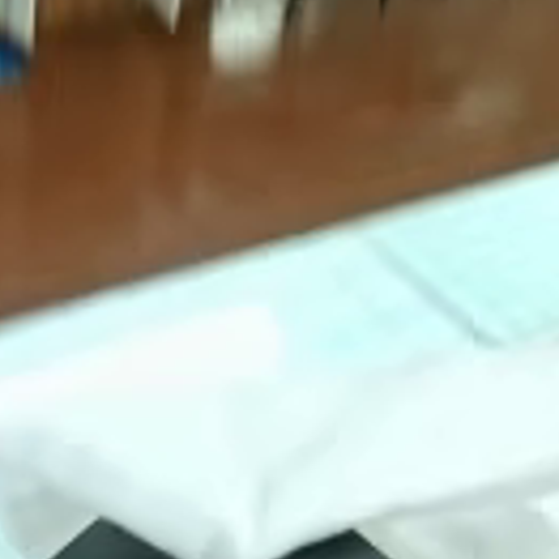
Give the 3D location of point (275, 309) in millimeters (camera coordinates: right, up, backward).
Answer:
(-5, -32, -1103)

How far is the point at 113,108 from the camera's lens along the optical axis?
9.102 ft

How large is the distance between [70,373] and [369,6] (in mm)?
2855

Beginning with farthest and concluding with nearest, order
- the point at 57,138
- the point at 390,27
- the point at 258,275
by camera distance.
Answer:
the point at 390,27 → the point at 57,138 → the point at 258,275

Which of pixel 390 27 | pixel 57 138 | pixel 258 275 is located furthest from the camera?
pixel 390 27

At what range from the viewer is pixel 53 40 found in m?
2.99

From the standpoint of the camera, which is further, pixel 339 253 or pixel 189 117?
pixel 189 117

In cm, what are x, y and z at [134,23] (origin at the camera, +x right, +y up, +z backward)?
(-44.5, 78.5, -316.1)

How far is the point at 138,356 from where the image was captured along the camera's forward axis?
999 mm

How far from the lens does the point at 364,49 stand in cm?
332.8

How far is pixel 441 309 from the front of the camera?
1168 millimetres

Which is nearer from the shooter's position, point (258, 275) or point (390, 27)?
point (258, 275)

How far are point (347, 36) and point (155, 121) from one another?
895mm

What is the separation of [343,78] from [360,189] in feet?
1.90

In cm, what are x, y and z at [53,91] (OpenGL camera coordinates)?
(-61.4, 51.1, -278.5)

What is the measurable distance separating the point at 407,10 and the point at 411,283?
8.561ft

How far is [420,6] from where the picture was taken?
3.67 meters

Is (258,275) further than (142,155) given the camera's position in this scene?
No

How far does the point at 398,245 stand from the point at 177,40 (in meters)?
2.06

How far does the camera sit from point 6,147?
2543 millimetres

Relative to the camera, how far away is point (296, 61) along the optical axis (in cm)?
317.1

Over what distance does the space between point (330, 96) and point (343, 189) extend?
470mm

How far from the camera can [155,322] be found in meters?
1.04
